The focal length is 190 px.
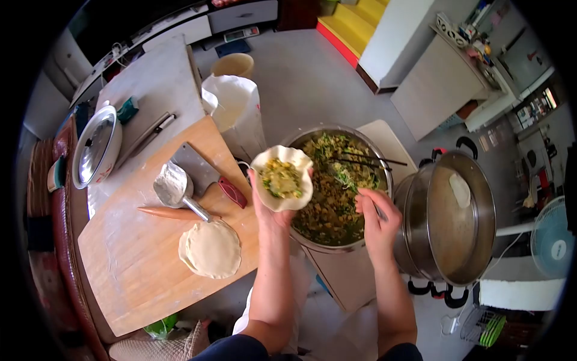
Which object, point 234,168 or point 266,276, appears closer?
point 266,276

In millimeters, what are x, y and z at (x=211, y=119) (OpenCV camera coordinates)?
(-290, -229, 535)

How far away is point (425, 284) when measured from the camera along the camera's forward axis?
1.360ft

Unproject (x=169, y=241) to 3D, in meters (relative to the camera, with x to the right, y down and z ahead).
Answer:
(-0.372, 0.151, 0.424)

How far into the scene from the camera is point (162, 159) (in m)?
0.489

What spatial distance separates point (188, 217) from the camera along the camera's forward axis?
44.2 centimetres

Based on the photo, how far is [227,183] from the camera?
46.5 cm

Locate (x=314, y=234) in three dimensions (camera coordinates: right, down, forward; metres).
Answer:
(0.041, 0.123, 0.483)

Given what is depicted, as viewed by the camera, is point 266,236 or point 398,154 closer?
point 266,236

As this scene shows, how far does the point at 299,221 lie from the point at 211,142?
356 mm

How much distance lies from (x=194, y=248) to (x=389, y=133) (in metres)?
0.751

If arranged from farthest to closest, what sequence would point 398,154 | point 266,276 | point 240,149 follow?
point 240,149
point 398,154
point 266,276

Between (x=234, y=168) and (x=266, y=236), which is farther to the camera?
(x=234, y=168)

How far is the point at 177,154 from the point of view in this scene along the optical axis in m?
0.495

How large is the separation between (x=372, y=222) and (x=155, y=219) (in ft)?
1.910

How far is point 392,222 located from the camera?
0.871 ft

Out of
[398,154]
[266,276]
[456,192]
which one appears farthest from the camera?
[398,154]

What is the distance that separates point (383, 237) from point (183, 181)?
52.5cm

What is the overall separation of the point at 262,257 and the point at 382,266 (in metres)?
0.223

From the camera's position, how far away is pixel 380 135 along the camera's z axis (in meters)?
0.618

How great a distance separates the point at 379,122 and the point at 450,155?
339mm

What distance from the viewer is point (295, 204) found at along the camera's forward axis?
35.3 centimetres

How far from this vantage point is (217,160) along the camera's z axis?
1.643 feet
